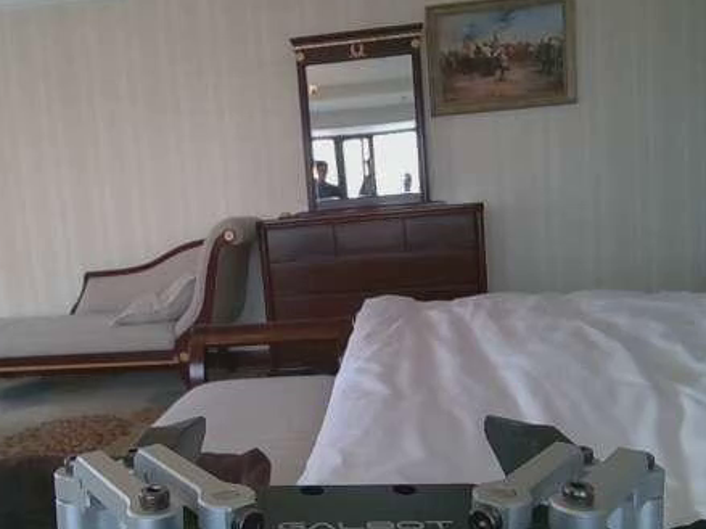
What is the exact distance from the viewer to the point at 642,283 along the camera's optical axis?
3.66 metres

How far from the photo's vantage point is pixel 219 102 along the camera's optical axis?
11.980 feet

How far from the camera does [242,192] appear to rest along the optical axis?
12.097 ft

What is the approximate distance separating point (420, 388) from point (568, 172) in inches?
118.52

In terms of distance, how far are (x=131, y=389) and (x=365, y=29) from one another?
7.615ft

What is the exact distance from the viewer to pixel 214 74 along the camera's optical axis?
143.33 inches

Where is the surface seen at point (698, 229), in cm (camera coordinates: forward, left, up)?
(362.4, -190.2, 19.3)

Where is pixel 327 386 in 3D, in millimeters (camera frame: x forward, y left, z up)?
(1609, 67, -312)

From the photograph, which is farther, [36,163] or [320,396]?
[36,163]

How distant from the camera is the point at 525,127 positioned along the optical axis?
3617 mm

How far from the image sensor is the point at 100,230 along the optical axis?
3.72 m

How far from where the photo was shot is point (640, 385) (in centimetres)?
87.8

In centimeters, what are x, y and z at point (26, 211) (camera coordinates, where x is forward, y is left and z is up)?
(372.5, 198.0, 32.3)

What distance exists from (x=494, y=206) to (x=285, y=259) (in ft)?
4.10

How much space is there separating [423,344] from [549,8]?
9.672 ft

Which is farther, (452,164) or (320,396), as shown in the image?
(452,164)

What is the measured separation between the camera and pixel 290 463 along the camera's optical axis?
3.648 ft

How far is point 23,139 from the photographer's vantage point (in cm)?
369.6

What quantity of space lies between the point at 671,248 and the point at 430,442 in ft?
11.15

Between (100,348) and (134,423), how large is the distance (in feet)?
1.67
